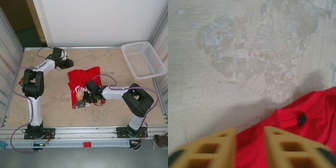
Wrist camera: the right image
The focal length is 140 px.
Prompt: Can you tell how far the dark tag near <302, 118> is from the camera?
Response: About 198 mm.

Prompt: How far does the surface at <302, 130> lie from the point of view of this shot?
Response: Roughly 194 mm from the viewpoint.

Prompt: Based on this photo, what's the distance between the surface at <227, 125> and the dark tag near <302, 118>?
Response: Around 109 mm.

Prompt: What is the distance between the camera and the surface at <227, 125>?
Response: Looks like 155 mm.

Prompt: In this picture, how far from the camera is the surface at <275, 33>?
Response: 209 mm, roughly.

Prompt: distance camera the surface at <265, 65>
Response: Its depth is about 193 mm.

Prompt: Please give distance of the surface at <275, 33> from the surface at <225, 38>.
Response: About 86 mm.

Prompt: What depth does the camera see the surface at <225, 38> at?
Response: I'd say 161 mm.

